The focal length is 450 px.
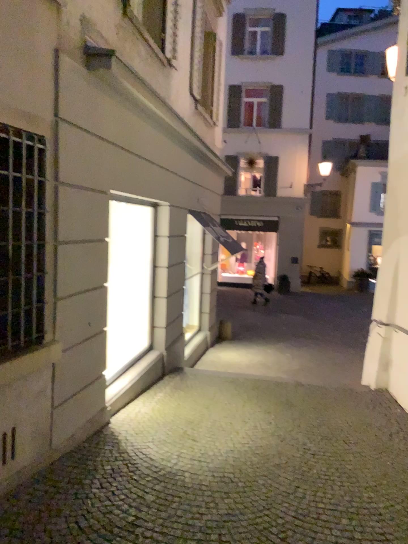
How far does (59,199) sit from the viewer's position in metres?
3.07

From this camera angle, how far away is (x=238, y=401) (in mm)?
4984

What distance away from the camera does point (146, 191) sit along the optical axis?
4723 millimetres

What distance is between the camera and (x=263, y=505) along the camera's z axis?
2982 mm

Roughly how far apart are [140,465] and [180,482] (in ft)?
1.19

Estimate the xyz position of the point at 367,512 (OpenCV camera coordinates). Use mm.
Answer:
(1080, 1615, 2971)

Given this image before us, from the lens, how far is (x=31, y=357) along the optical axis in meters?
2.88

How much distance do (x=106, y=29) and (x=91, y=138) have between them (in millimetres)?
953

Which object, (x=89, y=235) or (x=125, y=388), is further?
(x=125, y=388)

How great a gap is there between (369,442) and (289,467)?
103cm

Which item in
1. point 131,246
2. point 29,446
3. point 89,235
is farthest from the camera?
point 131,246

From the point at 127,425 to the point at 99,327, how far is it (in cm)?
98

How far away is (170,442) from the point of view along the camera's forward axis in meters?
3.85

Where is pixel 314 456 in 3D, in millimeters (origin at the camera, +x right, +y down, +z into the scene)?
(927, 1590, 3770)

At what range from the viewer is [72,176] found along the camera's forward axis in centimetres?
320

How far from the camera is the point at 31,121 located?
2762mm

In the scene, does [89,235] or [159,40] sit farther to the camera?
[159,40]

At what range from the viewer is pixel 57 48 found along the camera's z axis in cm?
296

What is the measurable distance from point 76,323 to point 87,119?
1.53 meters

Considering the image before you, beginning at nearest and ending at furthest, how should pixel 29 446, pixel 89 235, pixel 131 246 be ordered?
pixel 29 446
pixel 89 235
pixel 131 246

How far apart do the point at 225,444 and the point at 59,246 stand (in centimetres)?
220

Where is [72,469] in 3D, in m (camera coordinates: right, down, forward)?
(-0.92, 1.43, 3.18)
